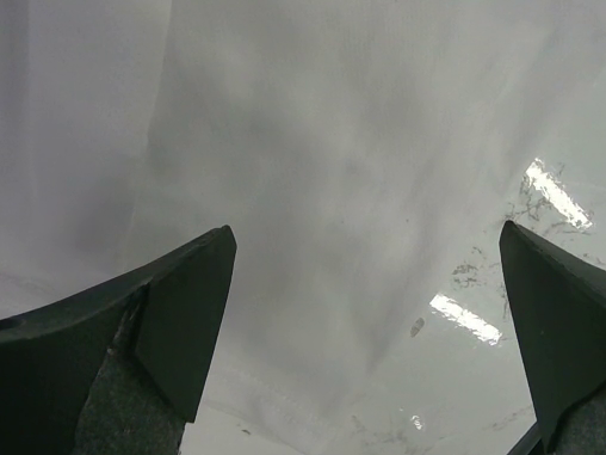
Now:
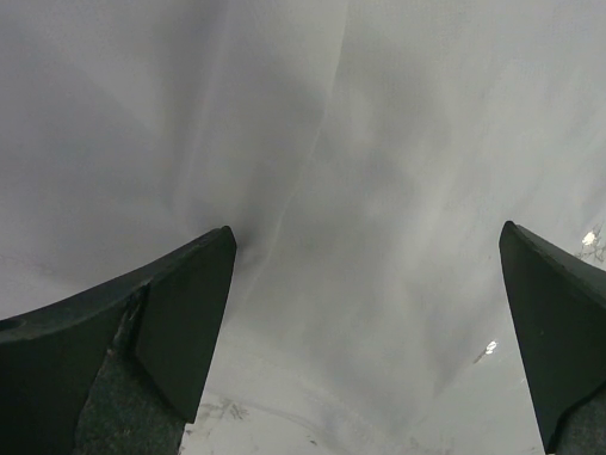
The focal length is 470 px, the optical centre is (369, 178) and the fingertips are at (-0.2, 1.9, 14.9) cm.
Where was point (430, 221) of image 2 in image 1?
[333, 185]
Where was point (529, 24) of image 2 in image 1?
out of view
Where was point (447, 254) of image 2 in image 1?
[360, 220]
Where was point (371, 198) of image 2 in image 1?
[262, 163]
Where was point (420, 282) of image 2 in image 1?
[335, 252]
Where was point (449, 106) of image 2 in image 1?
[332, 57]
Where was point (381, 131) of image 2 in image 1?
[260, 86]
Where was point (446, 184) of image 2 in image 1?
[345, 143]
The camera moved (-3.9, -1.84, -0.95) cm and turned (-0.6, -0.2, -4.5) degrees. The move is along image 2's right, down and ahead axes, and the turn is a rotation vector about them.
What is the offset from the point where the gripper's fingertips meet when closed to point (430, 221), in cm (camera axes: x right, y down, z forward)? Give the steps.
In image 1: (333, 185)
Lens distortion: small
With the camera's turn undone = (333, 185) rotated by (0.6, 0.2, 4.5) degrees = (334, 177)
Disparity in x = 334 - 430 = -96 px
Pixels from centre = 334 - 369 = -35 px
Depth = (focal length * move right - pixels from centre * move ahead) / disparity = (470 * (-3.9) - (-35) * (-0.95)) / (-96) = (-1833 - 33.25) / (-96) = -1866.25 / (-96) = 19.4 cm
Right of the camera = (x - centre x) * depth / focal length = (430 - 369) * 19.4 / 470 = 2.5 cm
Down from the camera = (y - centre y) * depth / focal length = (221 - 178) * 19.4 / 470 = 1.8 cm
Offset = (right, down, depth) - fingertips = (2.5, 1.8, 19.4) - (-0.2, 1.9, 14.9) = (2.7, -0.1, 4.5) cm
If I closed now, would that point be between the fingertips? no
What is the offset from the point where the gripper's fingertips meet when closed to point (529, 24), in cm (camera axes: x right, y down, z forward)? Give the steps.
In image 1: out of view, so can't triangulate
Estimated depth ~ 17.3 cm
Right of the camera = (x - centre x) * depth / focal length = (529 - 369) * 17.3 / 470 = 5.9 cm
Down from the camera = (y - centre y) * depth / focal length = (24 - 178) * 17.3 / 470 = -5.7 cm
Offset = (right, down, depth) - fingertips = (5.9, -5.7, 17.3) - (-0.2, 1.9, 14.9) = (6.1, -7.6, 2.4) cm
If I closed now, would that point be between the fingertips? no
